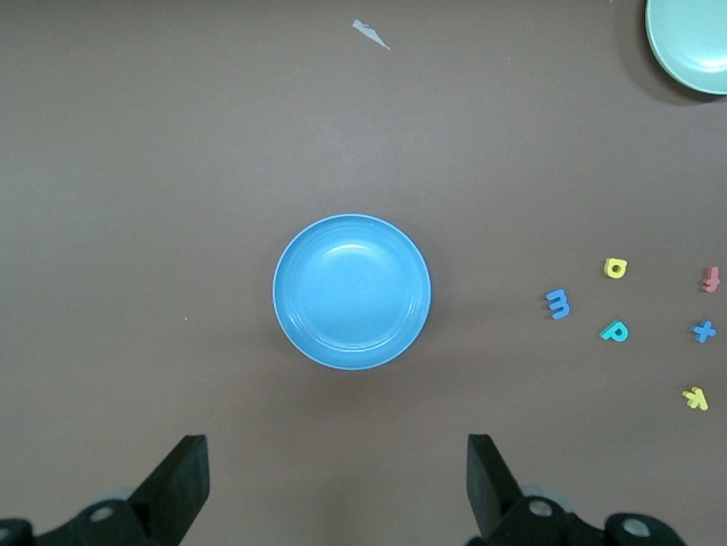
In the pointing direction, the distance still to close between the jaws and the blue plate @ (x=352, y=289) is 40.7 centimetres.
